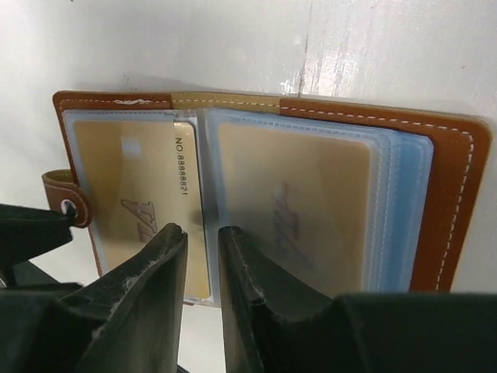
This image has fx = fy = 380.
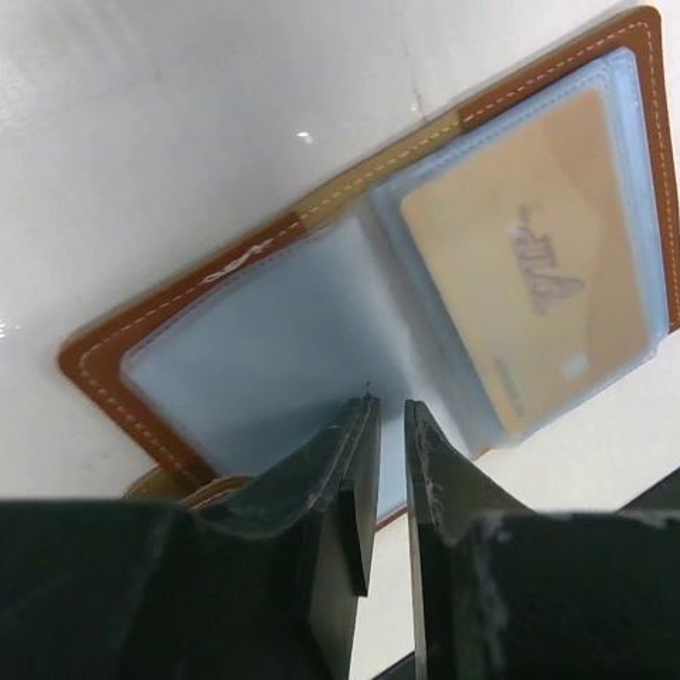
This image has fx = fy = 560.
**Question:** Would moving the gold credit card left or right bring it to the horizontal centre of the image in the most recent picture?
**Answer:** left

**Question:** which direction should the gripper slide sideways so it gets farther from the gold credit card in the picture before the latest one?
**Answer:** right

